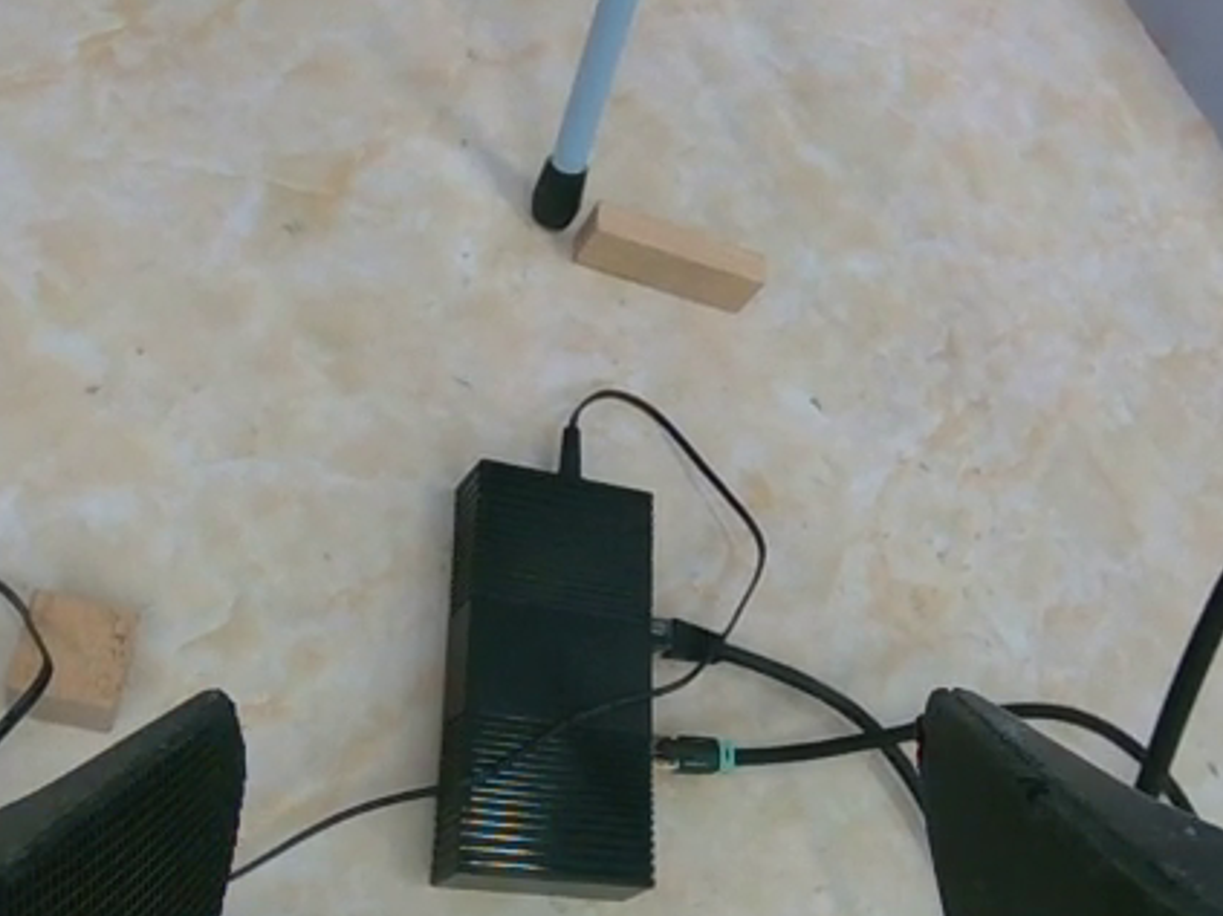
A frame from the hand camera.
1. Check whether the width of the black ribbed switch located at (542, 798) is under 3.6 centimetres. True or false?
False
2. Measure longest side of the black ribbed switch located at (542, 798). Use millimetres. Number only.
140
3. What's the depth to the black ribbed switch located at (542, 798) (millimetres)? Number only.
391
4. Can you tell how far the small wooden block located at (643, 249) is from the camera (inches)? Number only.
19.5
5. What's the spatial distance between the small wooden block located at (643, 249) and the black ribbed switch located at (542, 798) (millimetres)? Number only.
226
